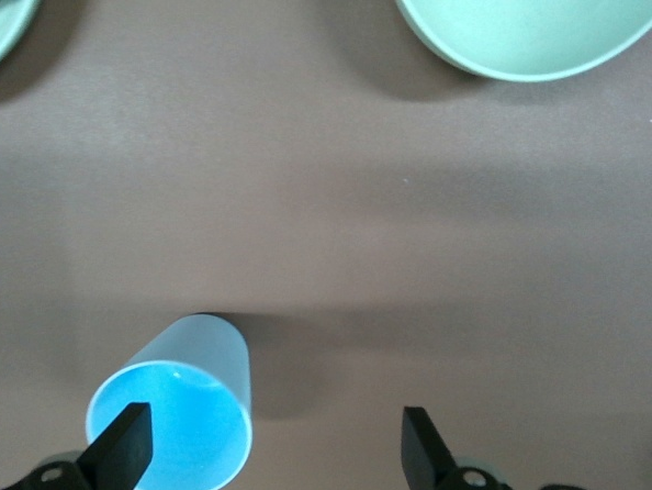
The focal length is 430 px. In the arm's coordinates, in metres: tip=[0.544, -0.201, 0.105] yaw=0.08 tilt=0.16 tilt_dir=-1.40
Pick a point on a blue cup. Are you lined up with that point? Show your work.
Blue cup: at (211, 433)
Where the gripper would land: (285, 323)
Offset right in the picture ≈ -0.043 m
Offset up in the picture ≈ -0.050 m
Picture right, in the arm's axes = (cos(yaw), sin(yaw)) = (cos(0.08), sin(0.08)) = (0.997, 0.080)
Picture up, in the arm's axes = (-sin(yaw), cos(yaw)) = (-0.080, 0.997)
Move = offset right × picture right + offset up × picture up = -0.043 × (0.997, 0.080) + (-0.050) × (-0.080, 0.997) = (-0.039, -0.053) m
Target = tip + move = (0.544, -0.201) + (-0.039, -0.053) = (0.505, -0.254) m
Distance to move = √((-0.039)² + (-0.053)²) = 0.066 m
Lined up (within 0.02 m)? 0.066 ≥ 0.02, so no
